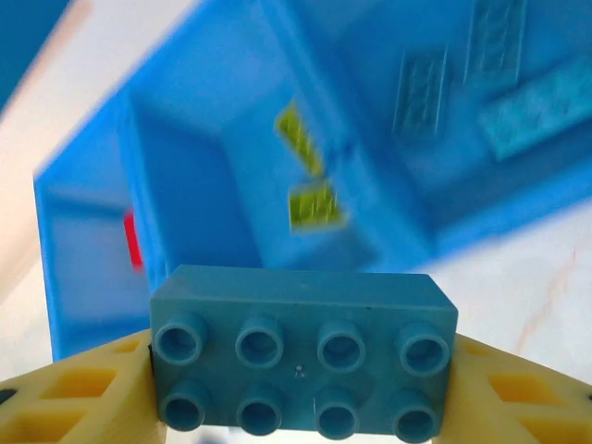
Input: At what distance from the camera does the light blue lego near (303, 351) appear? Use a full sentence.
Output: Seen from the camera, the light blue lego near (303, 351) lies at a depth of 3.0in.
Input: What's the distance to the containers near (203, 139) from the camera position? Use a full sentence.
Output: The estimated depth of the containers near (203, 139) from the camera is 14.2in.
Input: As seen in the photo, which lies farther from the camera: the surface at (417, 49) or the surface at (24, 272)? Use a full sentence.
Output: Measured from the camera, the farther of the surface at (417, 49) and the surface at (24, 272) is the surface at (24, 272).
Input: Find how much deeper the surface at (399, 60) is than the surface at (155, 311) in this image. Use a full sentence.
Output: Seen from the camera, the surface at (399, 60) lies further off than the surface at (155, 311) by about 8.5in.
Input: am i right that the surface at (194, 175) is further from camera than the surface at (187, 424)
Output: Yep.
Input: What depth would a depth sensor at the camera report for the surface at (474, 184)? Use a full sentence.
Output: The distance between the camera and the surface at (474, 184) comes out to 9.9in.
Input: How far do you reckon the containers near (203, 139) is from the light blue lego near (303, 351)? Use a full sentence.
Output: The containers near (203, 139) and the light blue lego near (303, 351) are 12.6in apart.
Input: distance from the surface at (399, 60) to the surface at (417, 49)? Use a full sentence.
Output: The 3D distance between the surface at (399, 60) and the surface at (417, 49) comes to 0.6in.
